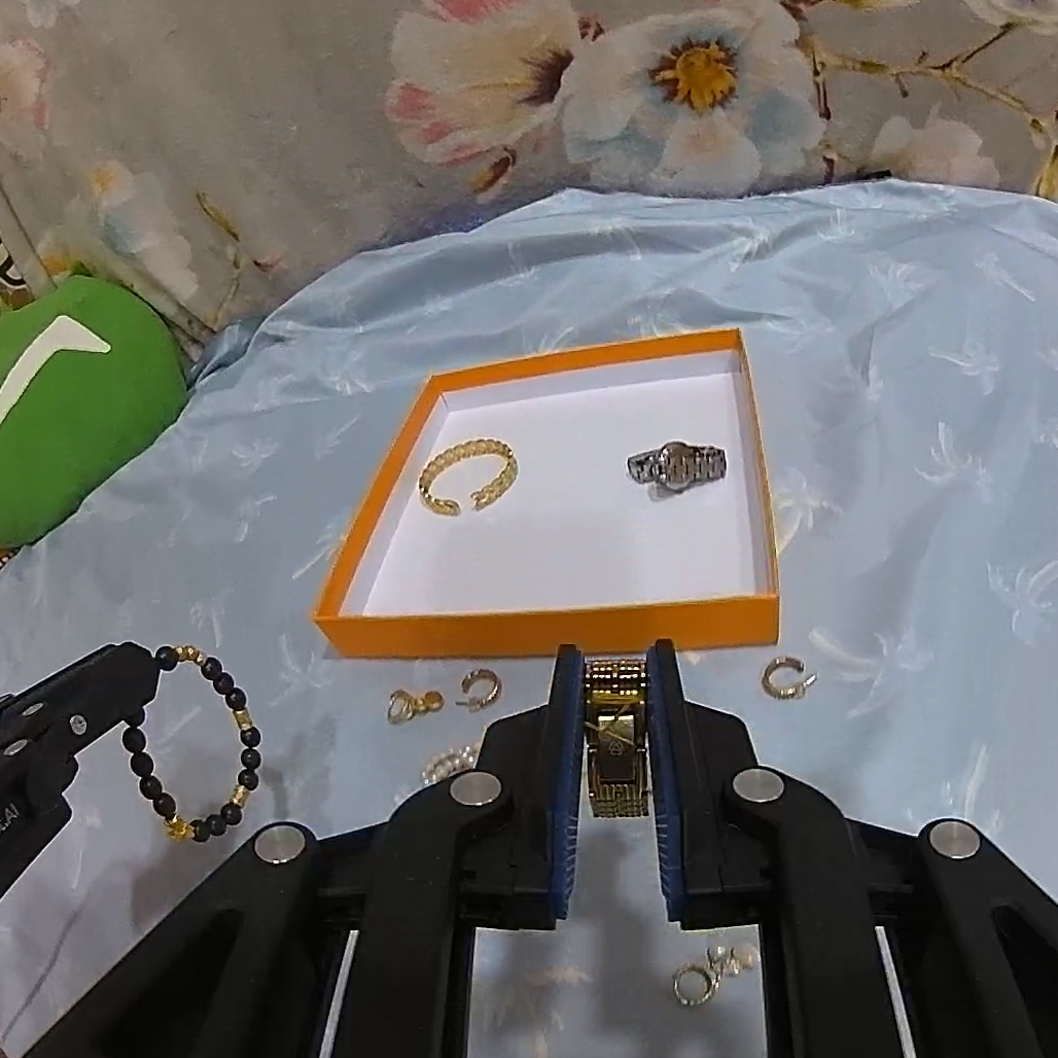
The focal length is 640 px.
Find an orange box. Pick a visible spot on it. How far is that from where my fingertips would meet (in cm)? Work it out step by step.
Where the fingertips would meet: at (623, 685), depth ≈ 12.9 cm
Orange box: at (599, 562), depth ≈ 30.2 cm
Forward = object depth - fingertip depth = 30.2 - 12.9 = 17.3 cm
Right of the fingertips ≈ -1.0 cm
Down from the fingertips ≈ -1.1 cm
Distance = √(forward² + right² + down²) = √(17.3² + (-1.0)² + (-1.1)²) = 17.4 cm
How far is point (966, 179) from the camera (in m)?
0.466
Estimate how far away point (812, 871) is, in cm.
6.2
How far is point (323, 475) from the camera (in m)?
0.412
